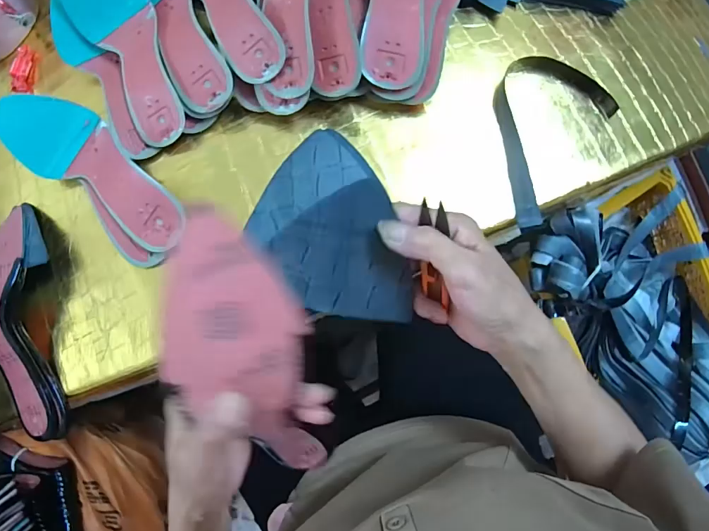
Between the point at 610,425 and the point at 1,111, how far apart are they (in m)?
0.636

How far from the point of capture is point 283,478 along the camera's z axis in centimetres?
44.6

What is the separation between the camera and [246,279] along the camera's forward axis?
0.211m

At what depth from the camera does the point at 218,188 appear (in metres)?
0.382

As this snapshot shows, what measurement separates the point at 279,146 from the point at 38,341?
0.327 metres

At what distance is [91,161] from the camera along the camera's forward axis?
366 mm

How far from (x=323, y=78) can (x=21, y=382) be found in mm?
415

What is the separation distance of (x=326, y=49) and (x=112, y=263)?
0.282m

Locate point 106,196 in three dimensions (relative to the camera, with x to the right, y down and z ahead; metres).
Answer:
(-0.231, -0.070, 0.360)

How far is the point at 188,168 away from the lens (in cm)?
38.6

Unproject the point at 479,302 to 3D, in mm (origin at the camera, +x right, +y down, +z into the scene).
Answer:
(77, 21, 258)

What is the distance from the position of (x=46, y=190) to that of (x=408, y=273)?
39.3 cm

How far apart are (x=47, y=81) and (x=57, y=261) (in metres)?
0.252

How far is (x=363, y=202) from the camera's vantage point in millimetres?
269

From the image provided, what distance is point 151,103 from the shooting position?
0.365m

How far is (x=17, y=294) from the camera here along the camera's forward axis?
326 millimetres

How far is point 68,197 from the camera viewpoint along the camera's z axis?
383 millimetres

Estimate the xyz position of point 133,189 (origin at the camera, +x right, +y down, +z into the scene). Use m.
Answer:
(-0.200, -0.074, 0.360)
